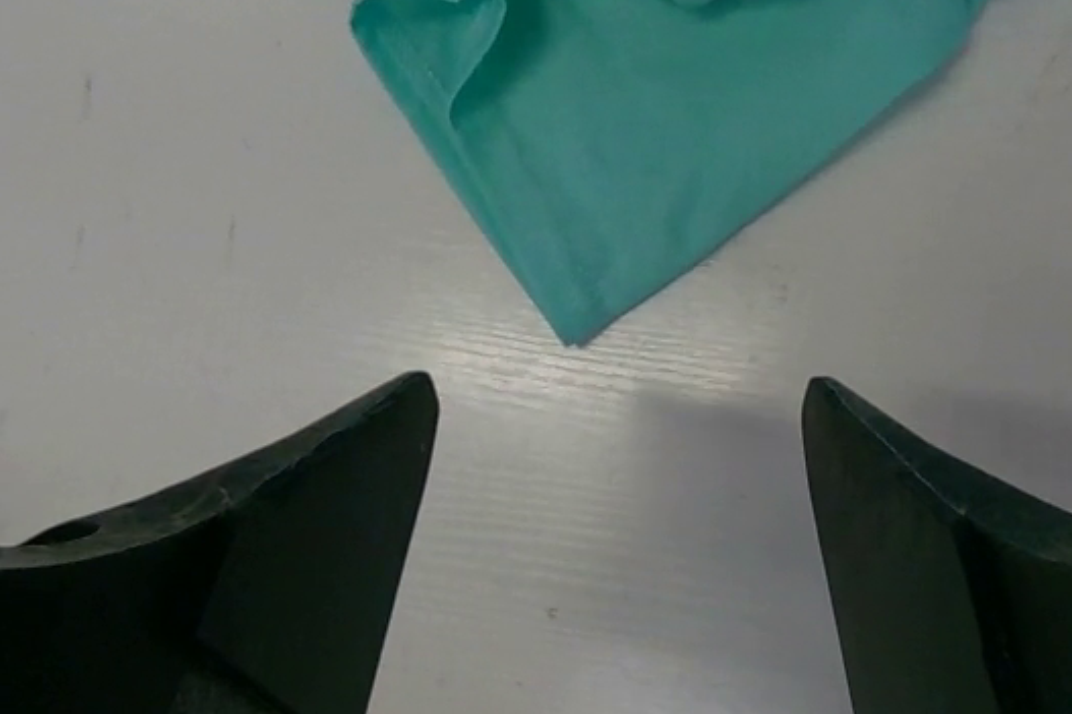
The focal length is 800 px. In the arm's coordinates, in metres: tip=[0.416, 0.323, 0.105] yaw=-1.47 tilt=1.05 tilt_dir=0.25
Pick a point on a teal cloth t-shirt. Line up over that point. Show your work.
Teal cloth t-shirt: pixel (631, 19)
Where the gripper would land: (698, 404)
Error right in the picture ≈ -0.019 m
Error up in the picture ≈ 0.114 m
Picture right, in the arm's axes = (cos(yaw), sin(yaw)) = (cos(-1.47), sin(-1.47)) = (0.101, -0.995)
Picture up, in the arm's axes = (-sin(yaw), cos(yaw)) = (0.995, 0.101)
Move = error right * picture right + error up * picture up = -0.019 * (0.101, -0.995) + 0.114 * (0.995, 0.101) = (0.112, 0.030) m
Goal = tip + move = (0.416, 0.323) + (0.112, 0.030) = (0.528, 0.353) m
Distance to move = sqrt(0.112^2 + 0.030^2) = 0.116 m
Lined up before moving (within 0.02 m)? 0.116 >= 0.02, so no
